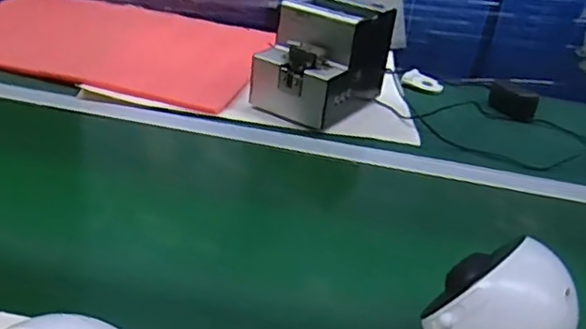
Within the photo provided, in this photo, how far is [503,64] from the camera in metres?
1.215

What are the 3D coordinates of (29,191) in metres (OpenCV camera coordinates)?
(-0.555, 0.057, 1.252)

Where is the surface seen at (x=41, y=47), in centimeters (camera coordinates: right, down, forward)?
(-42.7, -19.9, 101.9)

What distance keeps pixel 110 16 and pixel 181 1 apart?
0.144 metres

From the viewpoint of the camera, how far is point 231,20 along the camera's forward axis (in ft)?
4.052

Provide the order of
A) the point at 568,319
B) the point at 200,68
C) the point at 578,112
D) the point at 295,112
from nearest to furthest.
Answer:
the point at 568,319 → the point at 295,112 → the point at 578,112 → the point at 200,68

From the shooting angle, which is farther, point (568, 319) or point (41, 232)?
point (41, 232)

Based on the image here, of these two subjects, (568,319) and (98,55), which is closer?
(568,319)

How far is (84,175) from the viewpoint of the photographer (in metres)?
1.308

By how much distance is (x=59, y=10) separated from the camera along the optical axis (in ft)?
3.762

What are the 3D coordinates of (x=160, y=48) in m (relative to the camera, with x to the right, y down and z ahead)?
(-0.251, -0.219, 1.135)

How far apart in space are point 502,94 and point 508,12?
22.9cm

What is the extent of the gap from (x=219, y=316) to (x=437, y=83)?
0.658 metres

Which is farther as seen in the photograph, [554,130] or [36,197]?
[36,197]

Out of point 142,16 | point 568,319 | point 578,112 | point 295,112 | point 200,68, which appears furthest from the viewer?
point 142,16

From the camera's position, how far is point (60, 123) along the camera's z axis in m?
1.266

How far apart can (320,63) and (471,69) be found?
1.690 ft

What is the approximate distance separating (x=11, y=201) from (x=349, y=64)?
0.801 m

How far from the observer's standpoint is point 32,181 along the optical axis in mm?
1253

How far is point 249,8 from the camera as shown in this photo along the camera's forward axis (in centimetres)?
122.2

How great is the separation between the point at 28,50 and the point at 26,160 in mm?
326

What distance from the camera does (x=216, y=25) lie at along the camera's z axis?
1230mm

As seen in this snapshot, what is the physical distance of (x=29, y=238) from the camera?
126.1 cm
